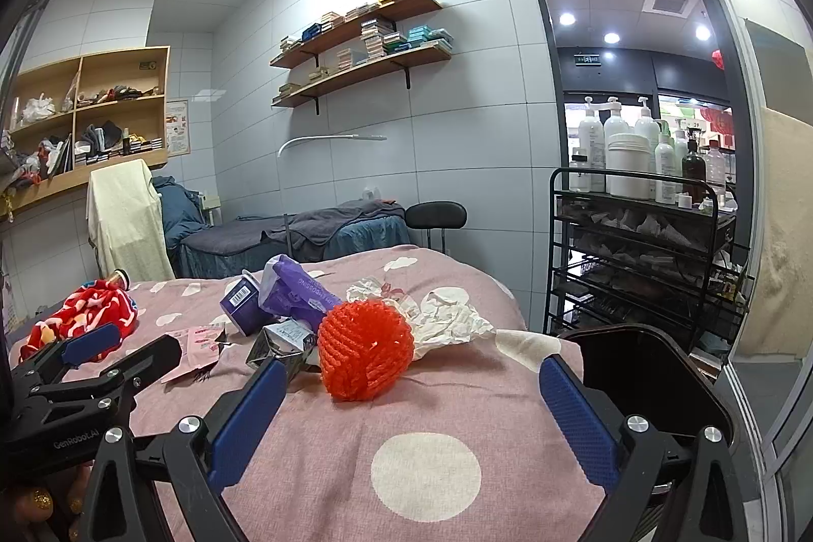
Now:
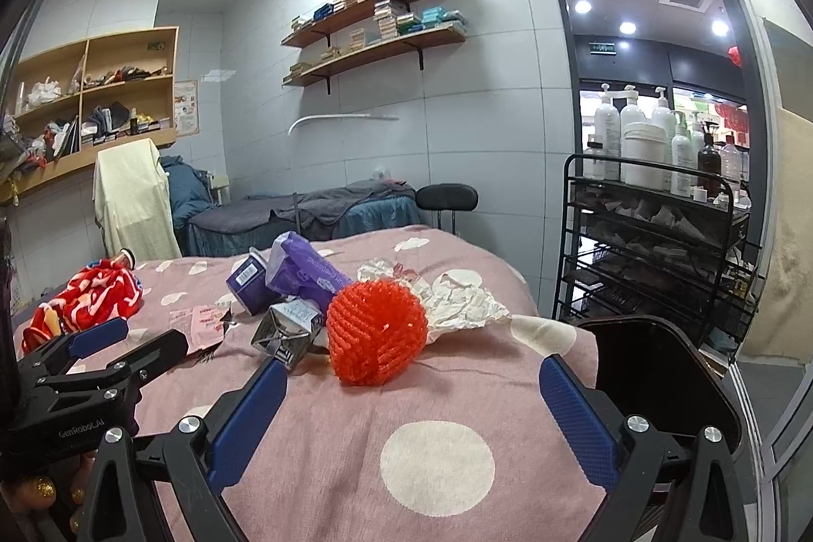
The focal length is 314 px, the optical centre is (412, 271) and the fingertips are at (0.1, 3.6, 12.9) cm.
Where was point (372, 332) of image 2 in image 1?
[361, 350]
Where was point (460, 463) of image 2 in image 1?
[447, 472]
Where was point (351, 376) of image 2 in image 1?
[342, 392]
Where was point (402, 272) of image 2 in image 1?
[390, 291]
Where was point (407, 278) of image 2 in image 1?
[395, 297]
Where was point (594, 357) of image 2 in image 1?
[579, 367]
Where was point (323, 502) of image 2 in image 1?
[317, 510]
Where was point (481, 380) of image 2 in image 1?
[467, 393]
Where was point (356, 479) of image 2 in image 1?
[348, 488]
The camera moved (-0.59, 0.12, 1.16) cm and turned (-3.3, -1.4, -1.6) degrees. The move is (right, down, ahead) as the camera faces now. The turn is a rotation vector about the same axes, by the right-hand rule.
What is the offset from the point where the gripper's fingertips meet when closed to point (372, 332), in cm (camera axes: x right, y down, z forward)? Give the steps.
In image 1: (361, 350)
Lens distortion: small
Corrected for the turn = (361, 350) rotated by (3.3, 1.4, 1.6) degrees = (368, 329)
Shift in x = 368 - 372 = -4 px, too small to triangulate
Depth by eye ≈ 22.3 cm
Right of the camera ≈ -2.9 cm
Down from the camera ≈ 4.5 cm
Offset = (right, down, depth) - fingertips = (-2.9, 4.5, 22.3) - (0.1, 3.6, 12.9) = (-3.0, 0.9, 9.4) cm
Between the fingers? no
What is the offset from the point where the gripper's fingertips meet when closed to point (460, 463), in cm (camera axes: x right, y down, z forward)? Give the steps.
In image 1: (447, 472)
Lens distortion: too large to triangulate
Depth by eye ≈ 16.1 cm
Right of the camera ≈ 2.9 cm
Down from the camera ≈ 11.6 cm
Offset = (right, down, depth) - fingertips = (2.9, 11.6, 16.1) - (0.1, 3.6, 12.9) = (2.8, 8.0, 3.2) cm
Between the fingers? no
